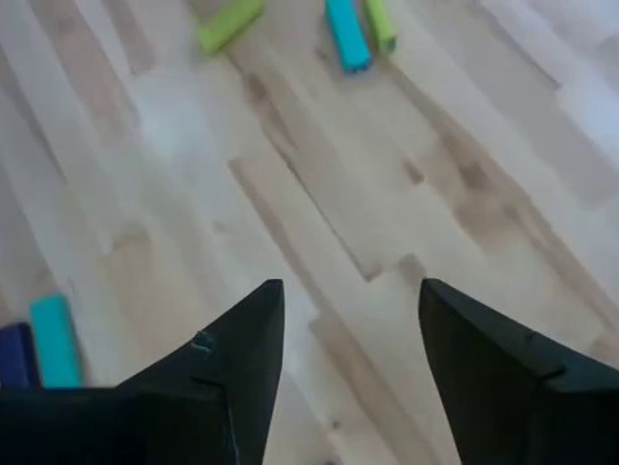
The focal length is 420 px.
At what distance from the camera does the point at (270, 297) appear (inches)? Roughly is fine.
4 inches.
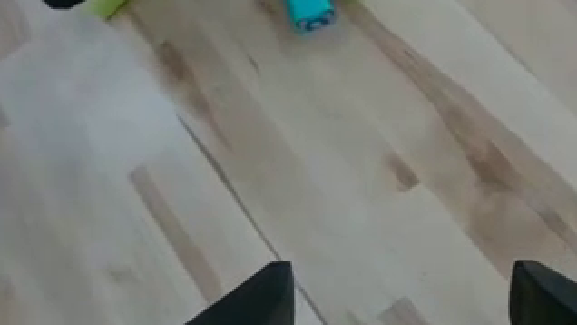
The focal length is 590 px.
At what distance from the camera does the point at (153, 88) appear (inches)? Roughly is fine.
15 inches.
